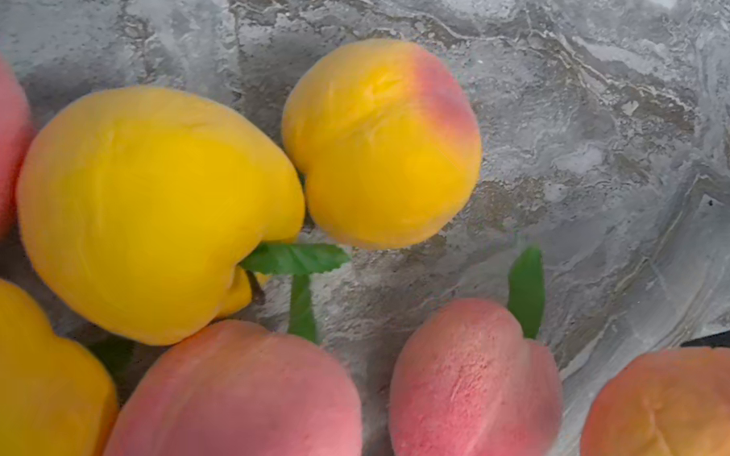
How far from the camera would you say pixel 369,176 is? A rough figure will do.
0.21 m
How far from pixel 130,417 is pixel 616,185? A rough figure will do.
0.27 m
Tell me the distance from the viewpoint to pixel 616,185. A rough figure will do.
0.31 m
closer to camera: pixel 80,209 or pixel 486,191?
pixel 80,209
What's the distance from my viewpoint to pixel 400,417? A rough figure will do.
0.20 m
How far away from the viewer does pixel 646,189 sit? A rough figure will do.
0.32 m
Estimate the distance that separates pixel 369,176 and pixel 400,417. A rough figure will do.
0.08 m
